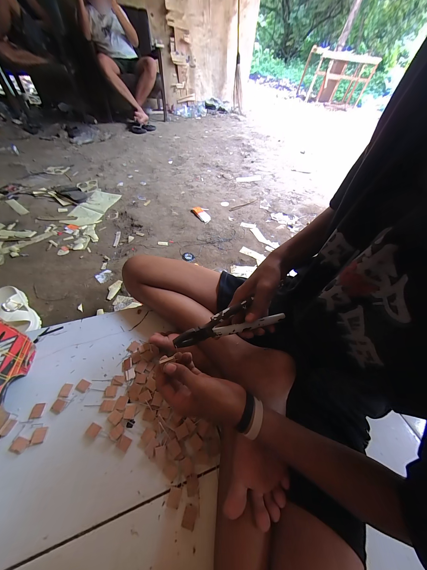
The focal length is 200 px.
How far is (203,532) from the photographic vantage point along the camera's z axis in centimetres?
30.7

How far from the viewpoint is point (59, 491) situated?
32.5 centimetres

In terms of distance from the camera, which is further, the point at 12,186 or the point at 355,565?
the point at 12,186

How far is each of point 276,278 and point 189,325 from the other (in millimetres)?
230

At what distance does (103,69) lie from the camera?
166.2cm

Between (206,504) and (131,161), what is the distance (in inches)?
72.44

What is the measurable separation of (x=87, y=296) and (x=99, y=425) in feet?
1.518

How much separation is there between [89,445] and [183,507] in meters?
0.196

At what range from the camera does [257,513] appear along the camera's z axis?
26.8 centimetres

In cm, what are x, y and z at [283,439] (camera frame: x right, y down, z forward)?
(10.0, 21.9, 28.1)

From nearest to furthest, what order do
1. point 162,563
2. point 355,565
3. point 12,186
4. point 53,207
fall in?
point 355,565
point 162,563
point 53,207
point 12,186

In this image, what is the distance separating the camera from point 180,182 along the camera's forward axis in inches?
49.23

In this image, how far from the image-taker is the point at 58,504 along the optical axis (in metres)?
0.316

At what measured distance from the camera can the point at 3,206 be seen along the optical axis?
3.509 feet

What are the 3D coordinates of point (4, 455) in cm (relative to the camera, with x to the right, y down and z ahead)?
(-36.7, 29.7, 34.4)

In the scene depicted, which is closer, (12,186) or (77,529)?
(77,529)

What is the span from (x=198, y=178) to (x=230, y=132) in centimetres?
114.4

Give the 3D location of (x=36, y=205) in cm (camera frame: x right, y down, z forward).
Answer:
(-98.2, -44.6, 109.2)

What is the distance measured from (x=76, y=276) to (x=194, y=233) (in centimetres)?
52.1

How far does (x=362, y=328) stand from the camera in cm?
24.4

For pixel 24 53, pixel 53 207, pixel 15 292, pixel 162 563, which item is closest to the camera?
pixel 162 563

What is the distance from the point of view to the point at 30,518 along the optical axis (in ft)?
1.001

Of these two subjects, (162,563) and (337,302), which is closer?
(337,302)
